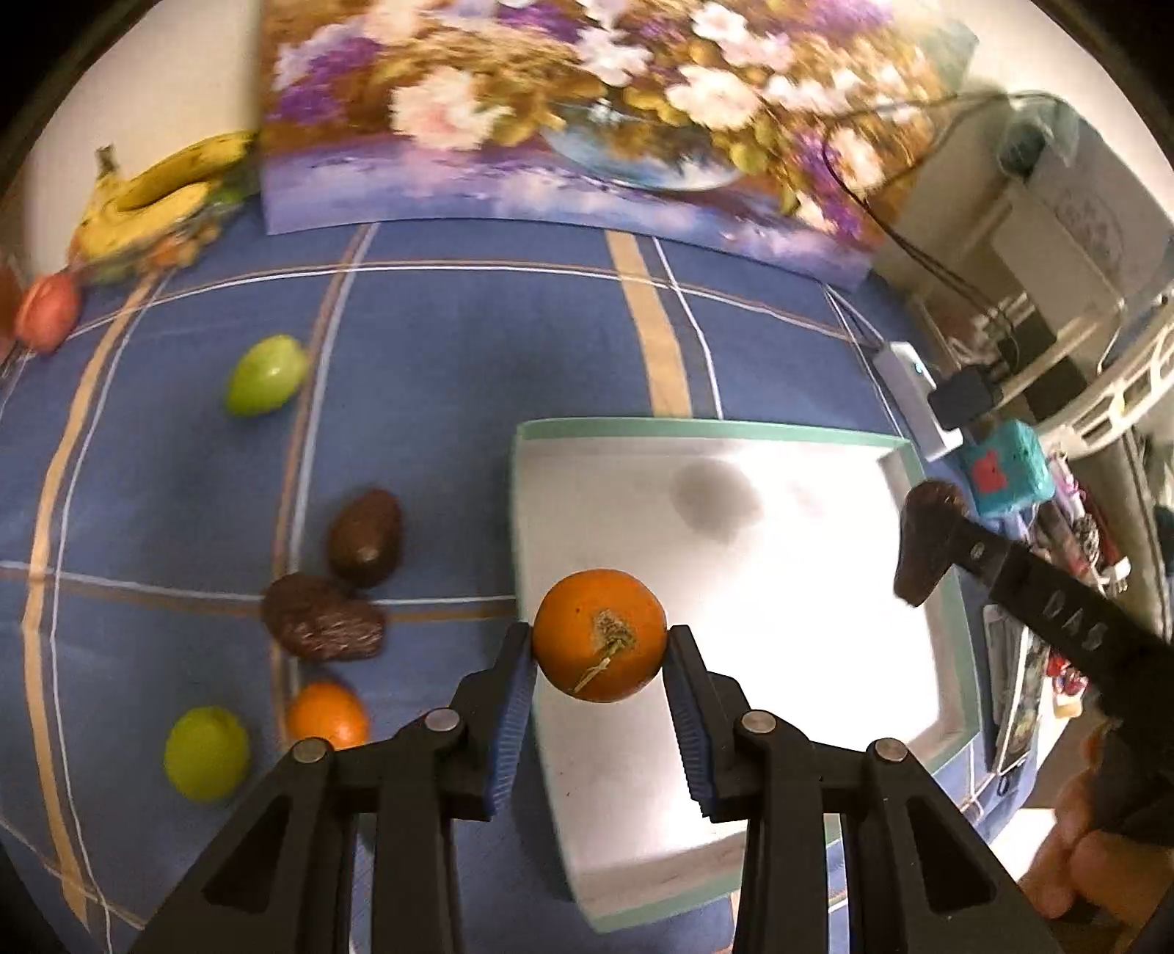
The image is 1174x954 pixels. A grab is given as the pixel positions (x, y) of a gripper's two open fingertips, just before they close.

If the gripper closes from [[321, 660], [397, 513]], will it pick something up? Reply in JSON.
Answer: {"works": false, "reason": "too_narrow"}

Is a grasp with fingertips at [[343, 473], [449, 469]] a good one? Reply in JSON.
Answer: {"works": false, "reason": "misses"}

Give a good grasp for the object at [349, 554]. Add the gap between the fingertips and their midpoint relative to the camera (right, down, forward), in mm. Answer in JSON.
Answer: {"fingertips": [[298, 552], [414, 644]], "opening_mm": 70, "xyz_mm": [-105, 35, 174]}

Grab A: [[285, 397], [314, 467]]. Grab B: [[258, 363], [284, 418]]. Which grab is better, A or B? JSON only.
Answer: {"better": "B", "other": "finger_hits_object"}

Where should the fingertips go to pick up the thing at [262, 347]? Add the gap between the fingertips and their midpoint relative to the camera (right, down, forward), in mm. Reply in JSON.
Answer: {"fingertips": [[243, 444], [310, 341]], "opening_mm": 73, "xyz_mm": [-175, -70, 196]}

